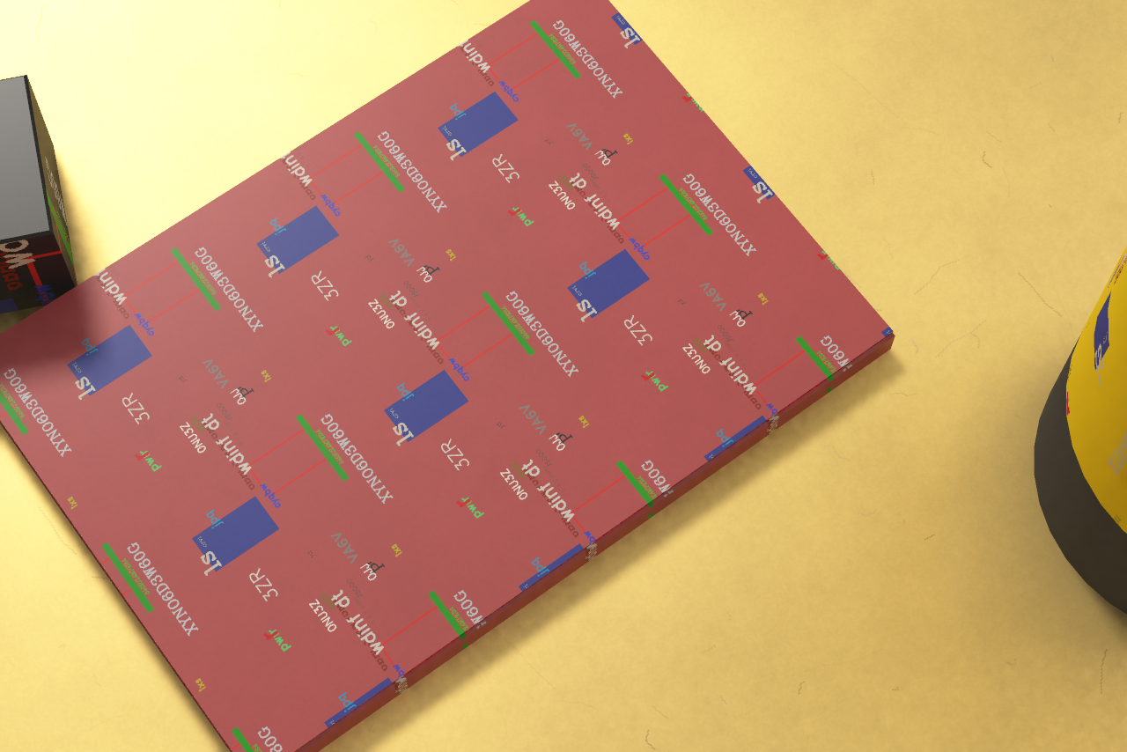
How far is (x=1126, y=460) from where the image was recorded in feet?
1.775

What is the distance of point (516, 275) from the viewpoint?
2.034ft

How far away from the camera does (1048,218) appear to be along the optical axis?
0.639 meters

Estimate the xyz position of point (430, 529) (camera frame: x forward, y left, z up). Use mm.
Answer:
(593, 32, -37)

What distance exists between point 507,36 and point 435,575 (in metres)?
0.150

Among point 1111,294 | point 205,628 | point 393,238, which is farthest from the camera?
point 393,238

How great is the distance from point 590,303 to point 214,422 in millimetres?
98

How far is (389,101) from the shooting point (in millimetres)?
638

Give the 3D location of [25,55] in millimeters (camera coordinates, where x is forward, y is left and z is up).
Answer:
(653, 143, 86)

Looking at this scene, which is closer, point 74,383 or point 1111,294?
point 1111,294

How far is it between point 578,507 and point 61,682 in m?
0.131

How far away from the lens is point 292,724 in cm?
57.4

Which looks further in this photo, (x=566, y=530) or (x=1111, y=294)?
(x=566, y=530)

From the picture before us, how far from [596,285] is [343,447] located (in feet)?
0.251

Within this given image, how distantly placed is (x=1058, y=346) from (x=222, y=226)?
0.216m

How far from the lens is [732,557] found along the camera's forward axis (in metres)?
0.602

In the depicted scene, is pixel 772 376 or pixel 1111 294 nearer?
pixel 1111 294

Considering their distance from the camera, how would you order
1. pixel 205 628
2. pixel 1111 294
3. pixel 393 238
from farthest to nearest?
pixel 393 238
pixel 205 628
pixel 1111 294

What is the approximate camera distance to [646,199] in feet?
2.063

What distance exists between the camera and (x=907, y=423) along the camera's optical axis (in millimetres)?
616

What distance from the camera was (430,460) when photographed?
600 millimetres

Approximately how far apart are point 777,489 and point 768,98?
0.363ft

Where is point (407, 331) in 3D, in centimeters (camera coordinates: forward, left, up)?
(61.3, 3.9, 1.1)
